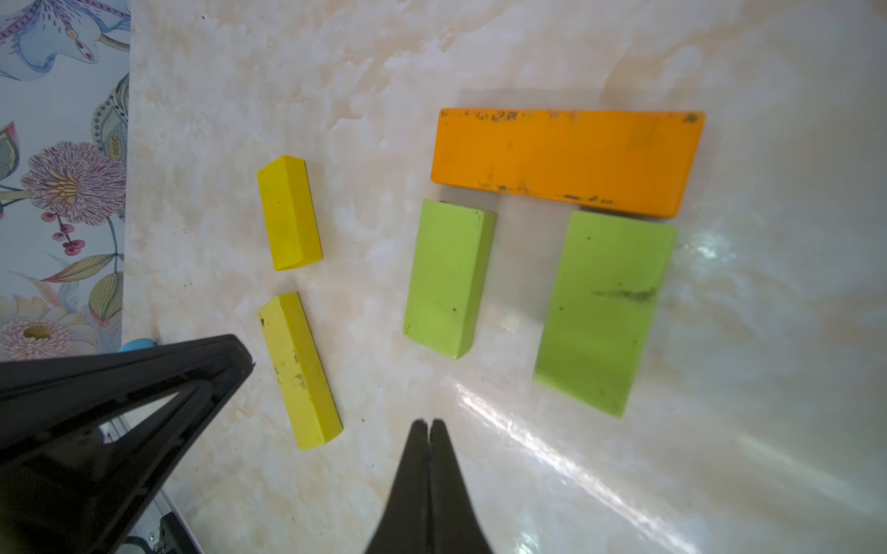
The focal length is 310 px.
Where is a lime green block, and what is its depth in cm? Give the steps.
Location: (617, 250)
Opposite edges: (574, 397), (625, 218)
Span in the image = sqrt((625 - 574)^2 + (397 - 218)^2) = 186 px
Real span: about 5.8 cm
Distance from the camera = focal length * real span / span in the image = 310 * 5.8 / 186 = 9.7 cm
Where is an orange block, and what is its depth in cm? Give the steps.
Location: (614, 160)
Opposite edges: (437, 132), (691, 166)
Span in the image = sqrt((691 - 437)^2 + (166 - 132)^2) = 256 px
Real span: about 8.6 cm
Distance from the camera = focal length * real span / span in the image = 310 * 8.6 / 256 = 10.4 cm
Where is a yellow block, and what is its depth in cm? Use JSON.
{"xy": [309, 402], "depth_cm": 18.5}
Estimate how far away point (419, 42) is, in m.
0.147
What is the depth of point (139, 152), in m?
0.329
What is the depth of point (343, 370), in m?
0.188
